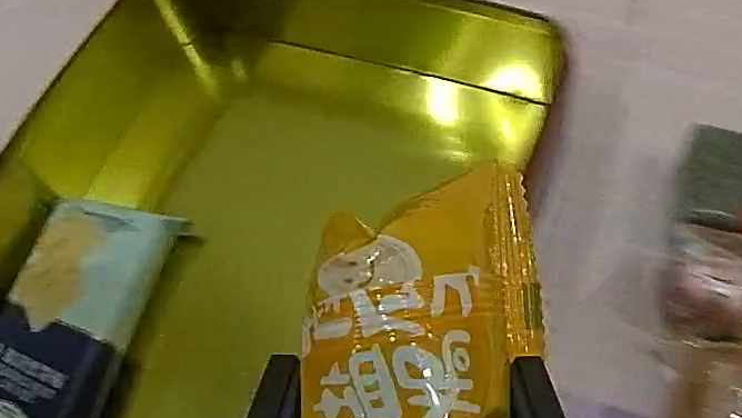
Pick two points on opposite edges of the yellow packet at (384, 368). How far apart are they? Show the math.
True size: about 3.3 cm
Edges: (302, 365), (507, 374)
Size in pixels = sqrt((507 - 302)^2 + (374 - 365)^2) = 205 px
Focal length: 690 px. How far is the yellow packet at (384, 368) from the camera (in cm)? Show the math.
Depth = focal length * true size / size in pixels = 690 * 3.3 / 205 = 11.1 cm
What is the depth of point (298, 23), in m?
0.267
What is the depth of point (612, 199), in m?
0.227
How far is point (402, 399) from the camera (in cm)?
10.2
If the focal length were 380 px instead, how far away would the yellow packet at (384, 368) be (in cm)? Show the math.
Depth = focal length * true size / size in pixels = 380 * 3.3 / 205 = 6.1 cm
